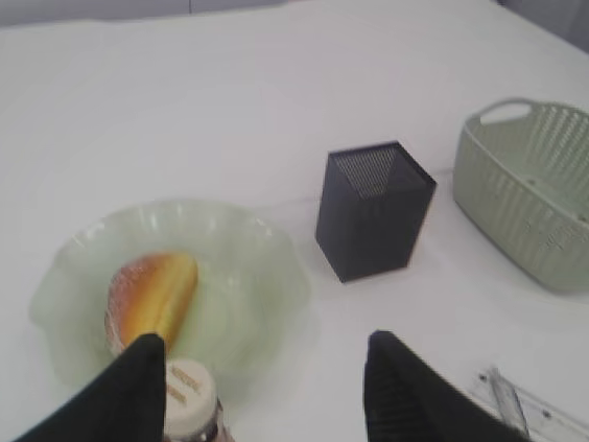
Prompt: What's the distance from my viewpoint to the bread at pixel (151, 292)?
A: 251 mm
B: 404 mm
C: 156 mm
D: 97 mm
Response: B

Prompt: Quick one: lateral offset from the jaws to the bread at pixel (151, 292)?
A: left 86 mm
B: right 86 mm
Response: A

